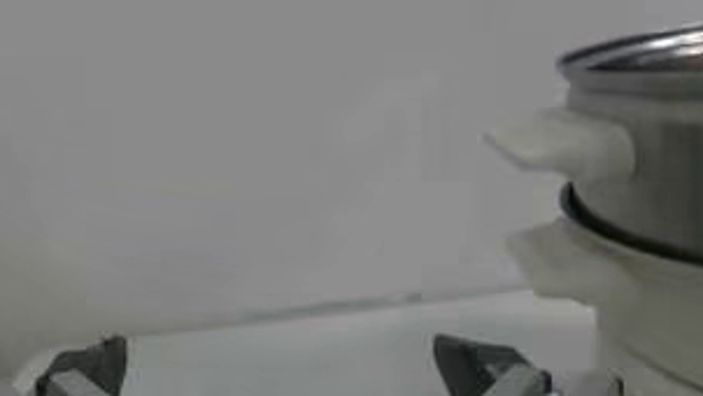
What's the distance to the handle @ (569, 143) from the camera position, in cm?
32.2
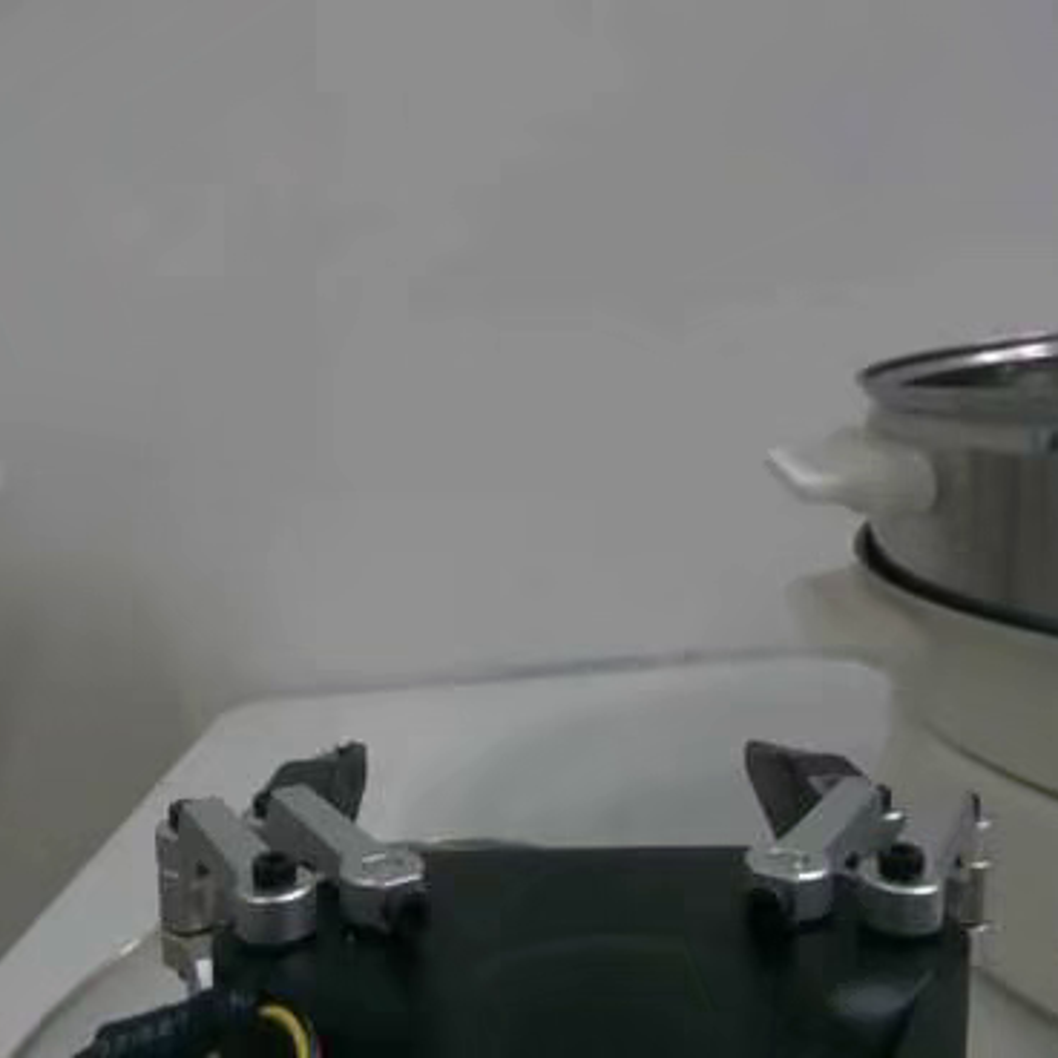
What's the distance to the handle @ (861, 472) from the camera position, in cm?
32.9
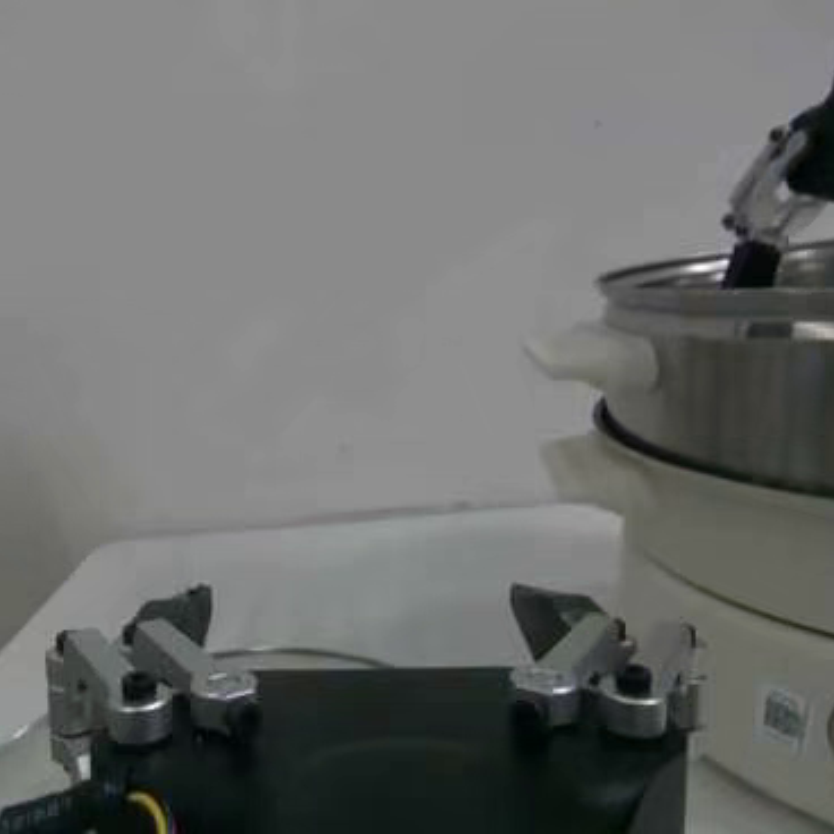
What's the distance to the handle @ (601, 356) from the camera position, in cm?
32.8
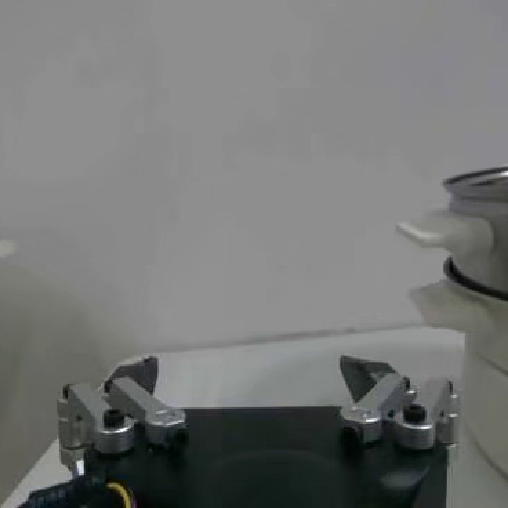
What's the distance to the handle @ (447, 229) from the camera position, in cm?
30.7
